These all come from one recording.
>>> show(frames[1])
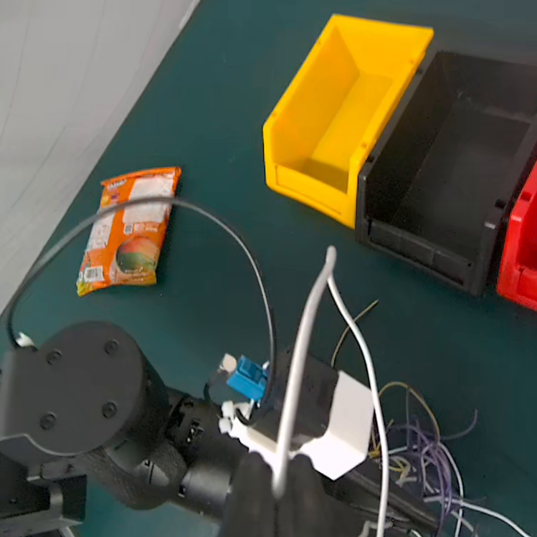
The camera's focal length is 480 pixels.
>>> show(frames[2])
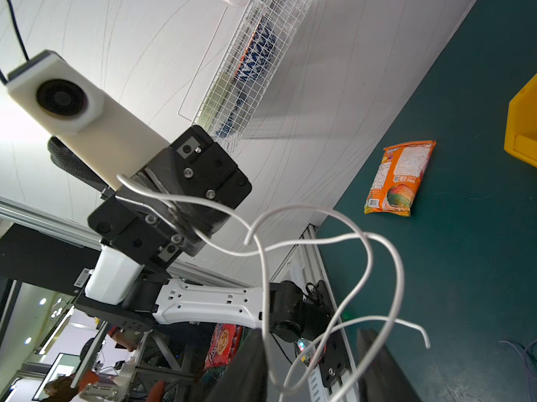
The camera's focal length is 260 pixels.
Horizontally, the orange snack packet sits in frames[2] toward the right.
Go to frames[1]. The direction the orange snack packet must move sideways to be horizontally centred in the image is right.
